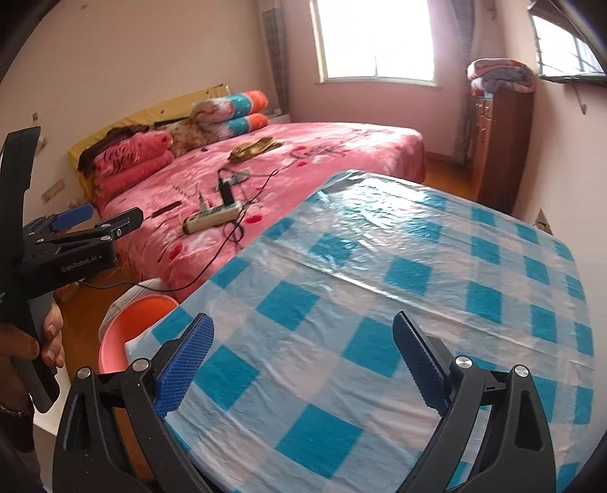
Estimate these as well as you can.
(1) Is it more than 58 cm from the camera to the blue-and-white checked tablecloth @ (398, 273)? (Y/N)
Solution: N
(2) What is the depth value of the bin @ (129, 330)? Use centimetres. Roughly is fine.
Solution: 37 cm
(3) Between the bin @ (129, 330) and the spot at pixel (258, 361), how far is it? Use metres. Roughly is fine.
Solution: 0.37 m
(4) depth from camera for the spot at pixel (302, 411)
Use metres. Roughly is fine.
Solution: 0.17 m
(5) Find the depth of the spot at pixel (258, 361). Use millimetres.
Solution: 211 mm
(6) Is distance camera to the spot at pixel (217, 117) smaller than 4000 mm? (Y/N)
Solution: Y
